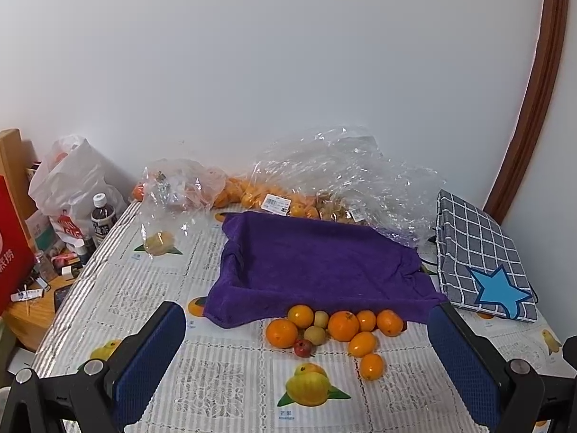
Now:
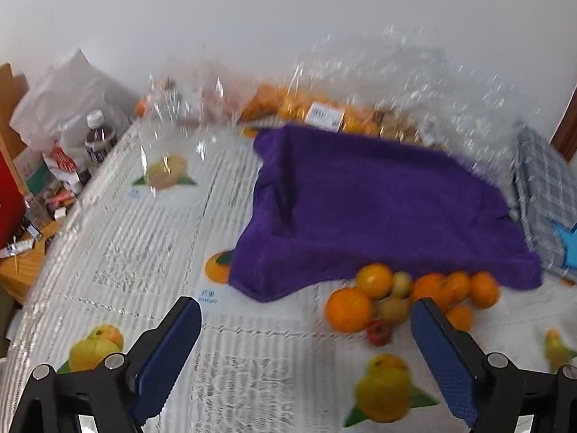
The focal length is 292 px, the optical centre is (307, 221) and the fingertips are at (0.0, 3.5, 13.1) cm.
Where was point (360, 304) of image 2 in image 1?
[287, 328]
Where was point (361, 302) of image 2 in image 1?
[289, 328]
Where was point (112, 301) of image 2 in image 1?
[123, 325]
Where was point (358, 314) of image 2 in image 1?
[286, 335]
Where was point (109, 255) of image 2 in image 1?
[120, 296]
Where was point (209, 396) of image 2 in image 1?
[188, 382]
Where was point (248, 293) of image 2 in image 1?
[215, 322]
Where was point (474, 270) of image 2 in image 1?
[379, 309]
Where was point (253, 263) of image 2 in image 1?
[219, 304]
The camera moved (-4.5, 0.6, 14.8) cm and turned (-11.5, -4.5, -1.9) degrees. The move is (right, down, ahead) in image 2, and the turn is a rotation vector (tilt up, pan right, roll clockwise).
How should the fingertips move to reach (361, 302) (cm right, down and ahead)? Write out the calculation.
In image 1: (289, 328)
Lens distortion: too large to triangulate
Depth by eye ≈ 23.0 cm
Right of the camera ≈ 4.5 cm
Down from the camera ≈ 6.6 cm
Offset = (right, down, depth) − fingertips = (4.5, 6.6, 23.0) − (0.0, 3.5, 13.1) = (4.5, 3.1, 9.9) cm
Is that point where the fingertips would close? no
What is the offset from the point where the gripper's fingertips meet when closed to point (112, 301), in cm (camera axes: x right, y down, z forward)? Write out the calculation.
In image 1: (123, 325)
Lens distortion: too large to triangulate
Depth by eye ≈ 21.8 cm
Right of the camera ≈ -17.9 cm
Down from the camera ≈ 7.4 cm
Offset = (right, down, depth) − fingertips = (-17.9, 7.4, 21.8) − (0.0, 3.5, 13.1) = (-17.9, 3.9, 8.7) cm
Is that point where the fingertips would close? no
